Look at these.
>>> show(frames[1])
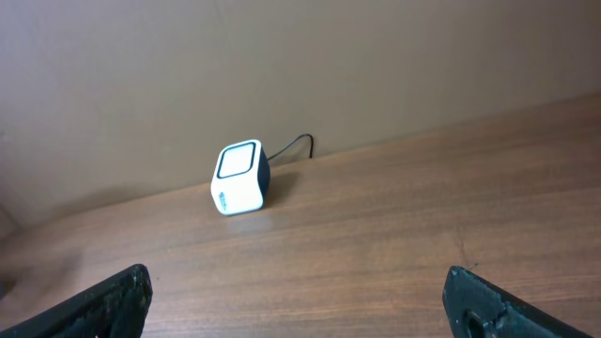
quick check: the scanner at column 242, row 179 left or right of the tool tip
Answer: left
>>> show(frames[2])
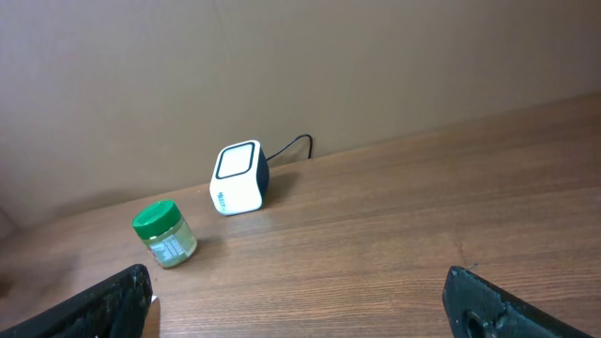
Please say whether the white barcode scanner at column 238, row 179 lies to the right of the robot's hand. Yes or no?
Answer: No.
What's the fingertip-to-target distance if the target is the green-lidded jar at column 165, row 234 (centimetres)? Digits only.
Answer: 39.0
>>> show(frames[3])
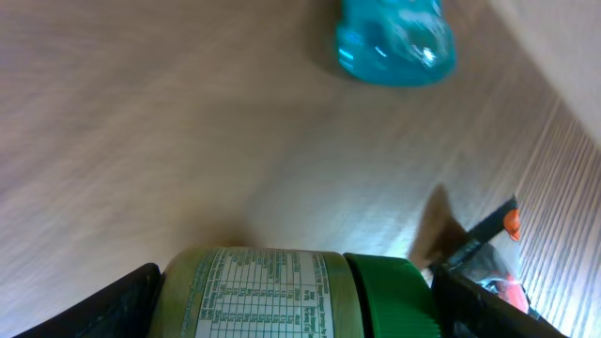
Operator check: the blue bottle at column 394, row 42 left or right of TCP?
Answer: right
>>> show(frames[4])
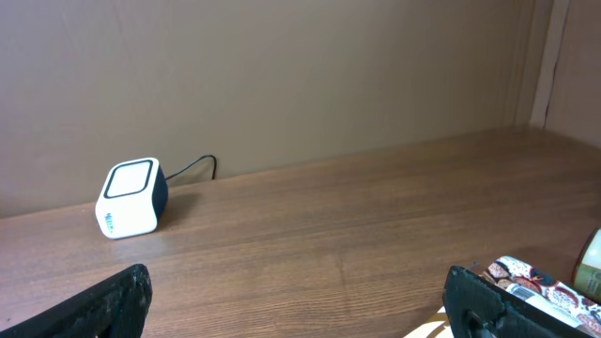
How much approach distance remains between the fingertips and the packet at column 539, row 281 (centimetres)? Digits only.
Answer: 13.5
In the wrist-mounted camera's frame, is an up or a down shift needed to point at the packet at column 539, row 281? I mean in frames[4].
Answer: down
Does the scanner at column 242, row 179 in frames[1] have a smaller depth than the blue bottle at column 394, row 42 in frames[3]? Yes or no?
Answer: No.
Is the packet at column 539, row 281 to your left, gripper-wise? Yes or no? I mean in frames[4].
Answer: No.
